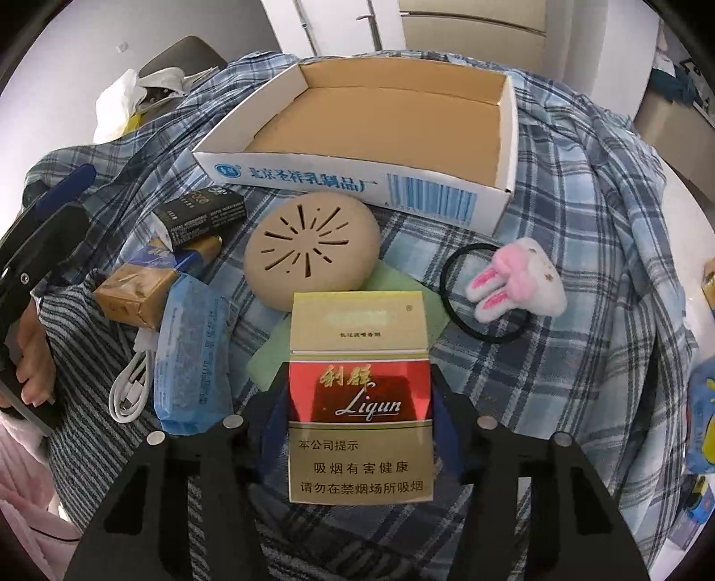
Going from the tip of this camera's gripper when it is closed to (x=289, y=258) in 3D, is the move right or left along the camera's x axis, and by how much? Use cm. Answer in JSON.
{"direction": "left", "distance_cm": 3.8}

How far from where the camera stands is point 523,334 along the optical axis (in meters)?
0.123

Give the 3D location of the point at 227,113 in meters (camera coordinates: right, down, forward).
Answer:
(-0.175, -0.250, 0.278)

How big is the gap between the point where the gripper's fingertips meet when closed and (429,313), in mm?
46

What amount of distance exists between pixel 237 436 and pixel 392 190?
0.460 feet

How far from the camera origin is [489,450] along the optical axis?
0.205ft

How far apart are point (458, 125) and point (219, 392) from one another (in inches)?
10.34

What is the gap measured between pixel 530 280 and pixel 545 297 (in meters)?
0.011

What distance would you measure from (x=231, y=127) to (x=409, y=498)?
0.302 metres

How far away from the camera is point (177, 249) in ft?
0.497

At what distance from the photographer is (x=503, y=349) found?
0.123 metres

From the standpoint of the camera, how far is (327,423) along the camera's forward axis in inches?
3.68

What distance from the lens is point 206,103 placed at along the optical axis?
11.54 inches

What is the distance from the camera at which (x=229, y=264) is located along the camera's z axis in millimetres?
177

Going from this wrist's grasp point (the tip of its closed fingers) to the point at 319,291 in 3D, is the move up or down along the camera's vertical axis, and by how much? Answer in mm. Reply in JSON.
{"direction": "up", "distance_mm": 40}

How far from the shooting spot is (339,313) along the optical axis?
0.109 meters

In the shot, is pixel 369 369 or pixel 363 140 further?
pixel 363 140

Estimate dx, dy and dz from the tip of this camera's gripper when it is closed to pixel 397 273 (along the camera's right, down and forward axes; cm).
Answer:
(2.1, -5.0, 1.8)

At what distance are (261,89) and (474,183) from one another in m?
0.247

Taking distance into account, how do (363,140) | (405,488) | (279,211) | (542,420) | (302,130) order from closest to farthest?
1. (405,488)
2. (542,420)
3. (279,211)
4. (363,140)
5. (302,130)

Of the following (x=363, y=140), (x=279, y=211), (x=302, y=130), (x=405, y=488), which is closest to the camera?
(x=405, y=488)

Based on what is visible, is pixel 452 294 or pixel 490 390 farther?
pixel 452 294

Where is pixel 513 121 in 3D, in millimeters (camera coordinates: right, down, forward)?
(103, -117, 131)

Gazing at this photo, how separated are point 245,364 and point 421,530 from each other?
0.132 metres

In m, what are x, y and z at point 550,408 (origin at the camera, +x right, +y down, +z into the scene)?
(0.097, 0.055, 0.105)

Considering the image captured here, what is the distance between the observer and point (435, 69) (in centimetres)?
19.3

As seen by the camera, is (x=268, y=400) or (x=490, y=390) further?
(x=490, y=390)
